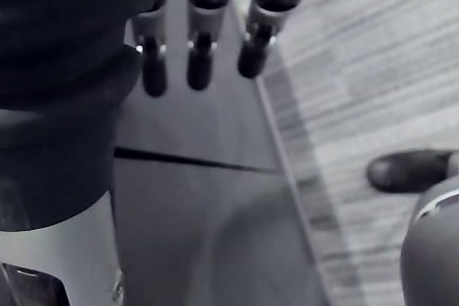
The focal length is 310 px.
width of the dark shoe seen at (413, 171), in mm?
64 millimeters.

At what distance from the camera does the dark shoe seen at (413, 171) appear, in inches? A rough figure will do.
20 inches.

